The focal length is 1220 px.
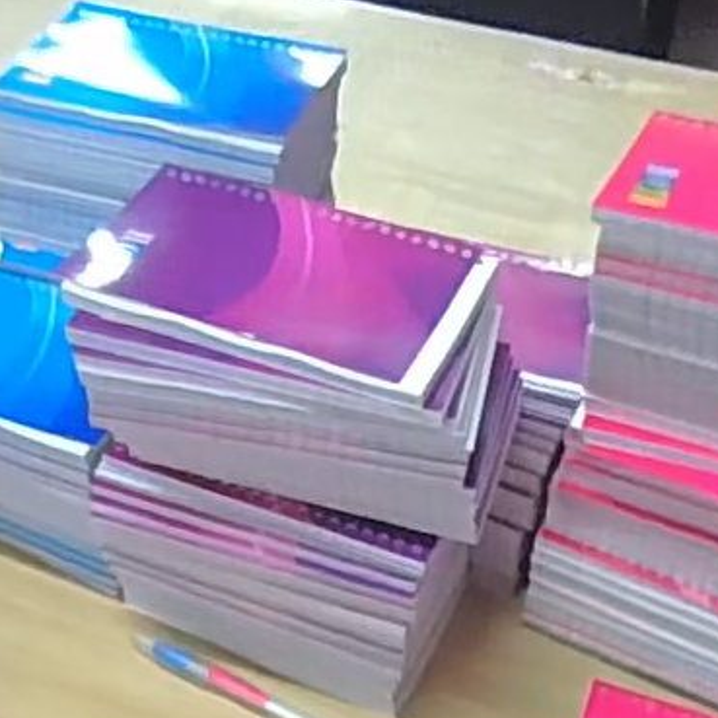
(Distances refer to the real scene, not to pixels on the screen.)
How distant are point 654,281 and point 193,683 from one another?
0.246 m

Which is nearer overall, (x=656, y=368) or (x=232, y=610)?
(x=656, y=368)

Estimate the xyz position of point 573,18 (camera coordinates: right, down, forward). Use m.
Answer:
(0.433, -0.689, 2.508)

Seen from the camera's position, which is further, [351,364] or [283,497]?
[283,497]

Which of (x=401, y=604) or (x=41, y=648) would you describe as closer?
(x=401, y=604)

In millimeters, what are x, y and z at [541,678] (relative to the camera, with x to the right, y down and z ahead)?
(77, 134, 515)

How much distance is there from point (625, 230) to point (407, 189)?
37.2 cm

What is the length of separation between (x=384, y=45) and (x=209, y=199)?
512 mm

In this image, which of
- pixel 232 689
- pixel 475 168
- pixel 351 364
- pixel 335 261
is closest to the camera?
pixel 351 364

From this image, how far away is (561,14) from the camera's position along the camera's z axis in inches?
98.86

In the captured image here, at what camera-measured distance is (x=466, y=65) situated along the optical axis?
3.011 ft

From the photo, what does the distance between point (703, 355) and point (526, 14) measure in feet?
7.356

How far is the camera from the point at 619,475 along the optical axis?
1.575ft

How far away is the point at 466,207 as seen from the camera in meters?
0.767

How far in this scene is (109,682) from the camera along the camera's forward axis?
0.500 meters

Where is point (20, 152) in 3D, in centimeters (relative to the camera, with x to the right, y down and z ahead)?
(-14.4, -8.8, 52.1)

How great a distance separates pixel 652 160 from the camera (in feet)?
1.435

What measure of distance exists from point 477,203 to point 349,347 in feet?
1.314

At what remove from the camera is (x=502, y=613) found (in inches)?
21.30

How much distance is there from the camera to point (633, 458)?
18.55 inches

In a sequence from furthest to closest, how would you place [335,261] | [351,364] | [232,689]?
[232,689], [335,261], [351,364]

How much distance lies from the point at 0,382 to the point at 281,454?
0.140 m

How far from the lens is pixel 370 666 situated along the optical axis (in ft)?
1.552
